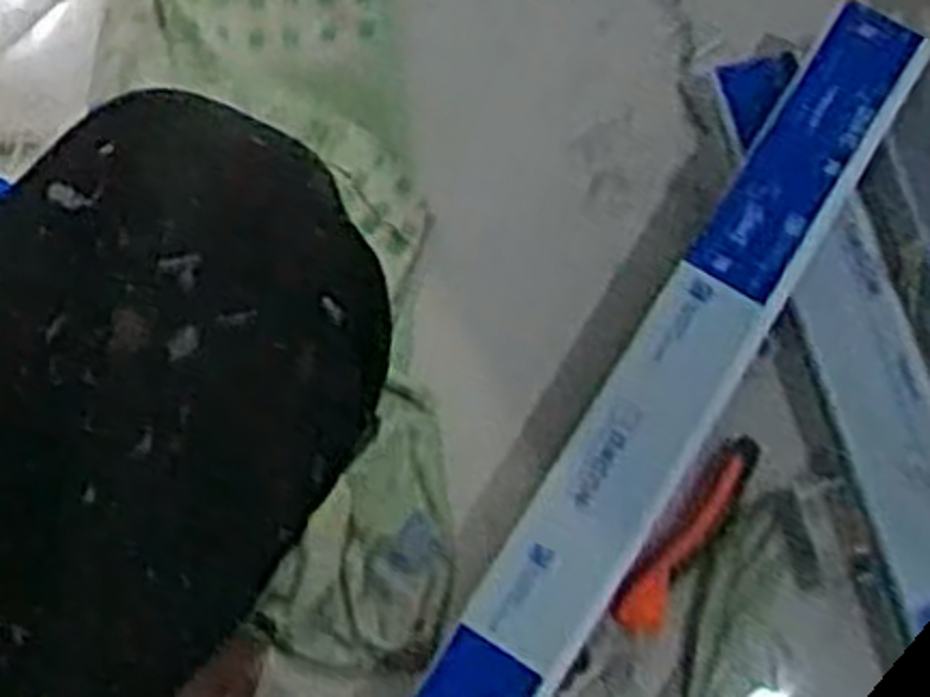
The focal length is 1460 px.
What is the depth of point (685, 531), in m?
0.807
